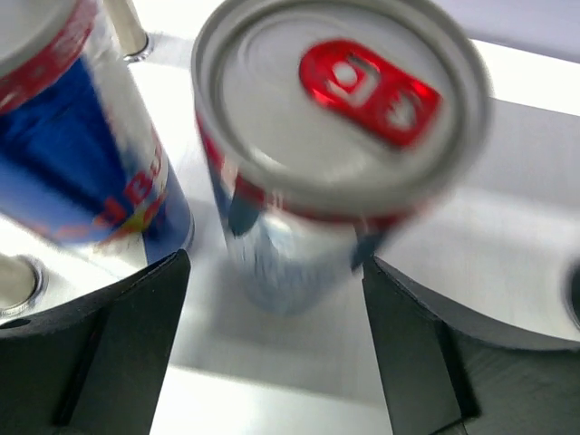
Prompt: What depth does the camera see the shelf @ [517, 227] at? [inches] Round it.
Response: 8 in.

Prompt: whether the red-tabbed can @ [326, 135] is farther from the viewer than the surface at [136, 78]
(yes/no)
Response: No.

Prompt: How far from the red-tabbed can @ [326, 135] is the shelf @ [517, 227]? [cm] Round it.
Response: 20 cm.

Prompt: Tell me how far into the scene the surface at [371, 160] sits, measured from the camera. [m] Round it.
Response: 0.06 m.

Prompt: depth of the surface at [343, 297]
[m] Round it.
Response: 0.18 m.

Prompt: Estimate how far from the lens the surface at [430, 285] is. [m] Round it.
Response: 0.19 m.

